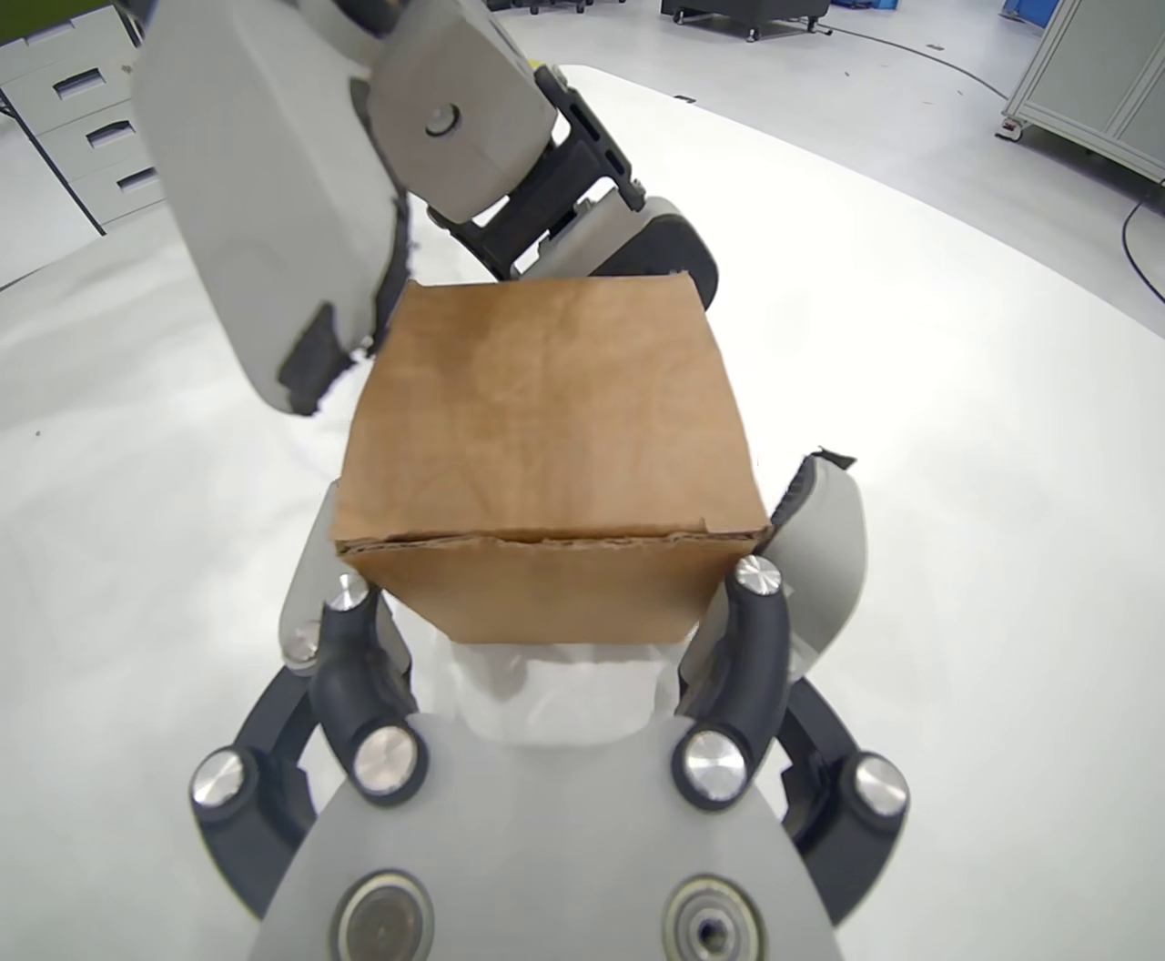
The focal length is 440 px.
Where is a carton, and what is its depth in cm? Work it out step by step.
Location: (546, 409)
Edges: (341, 470), (750, 456)
Apparent size = sqrt((750 - 341)^2 + (470 - 456)^2) = 409 px
Real size: about 7.9 cm
Depth = focal length * real size / apparent size = 440 * 7.9 / 409 = 8.5 cm
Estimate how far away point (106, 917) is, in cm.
12.0
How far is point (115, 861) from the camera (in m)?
0.129
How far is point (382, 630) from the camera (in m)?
0.083
